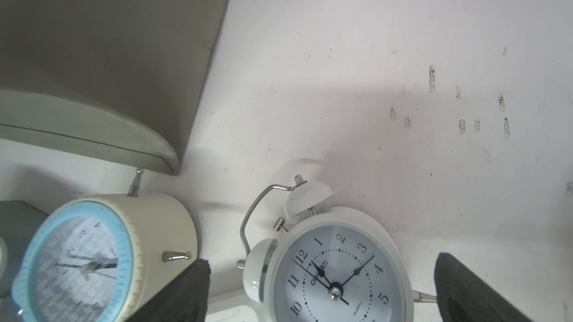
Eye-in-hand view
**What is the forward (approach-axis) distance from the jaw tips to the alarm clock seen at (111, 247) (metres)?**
0.033

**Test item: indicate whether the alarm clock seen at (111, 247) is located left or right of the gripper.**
left

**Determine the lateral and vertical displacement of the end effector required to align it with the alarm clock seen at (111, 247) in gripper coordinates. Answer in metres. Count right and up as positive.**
-0.118, -0.032

